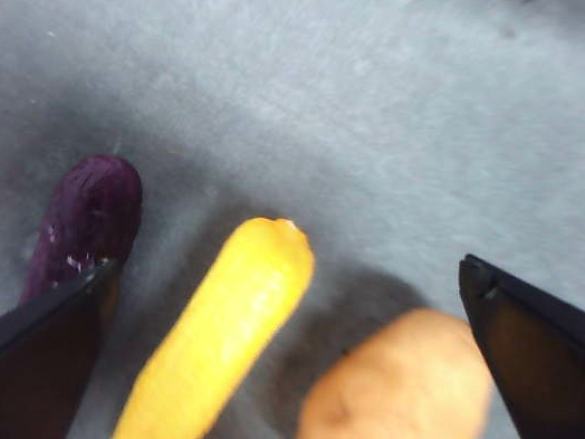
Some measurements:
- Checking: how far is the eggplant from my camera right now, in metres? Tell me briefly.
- Depth: 0.239 m.
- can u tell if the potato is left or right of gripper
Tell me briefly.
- Right!
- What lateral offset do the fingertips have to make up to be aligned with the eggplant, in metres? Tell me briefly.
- Roughly 0.095 m left.
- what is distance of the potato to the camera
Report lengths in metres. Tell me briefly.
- Around 0.057 m.
